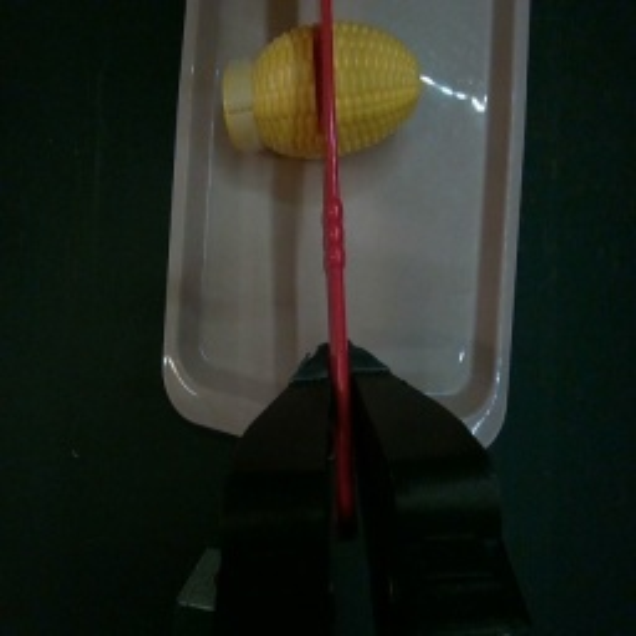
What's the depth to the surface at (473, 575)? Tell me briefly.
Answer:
It's about 7.0 cm away.
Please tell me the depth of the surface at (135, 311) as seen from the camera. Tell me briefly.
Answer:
Depth: 17.1 cm.
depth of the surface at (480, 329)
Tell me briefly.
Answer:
The surface at (480, 329) sits about 16.9 cm away.
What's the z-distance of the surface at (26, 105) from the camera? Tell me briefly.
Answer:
I'd estimate 17.8 cm.
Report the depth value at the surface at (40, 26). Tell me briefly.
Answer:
18.0 cm, roughly.
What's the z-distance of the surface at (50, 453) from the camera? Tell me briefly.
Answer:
It's about 16.8 cm away.
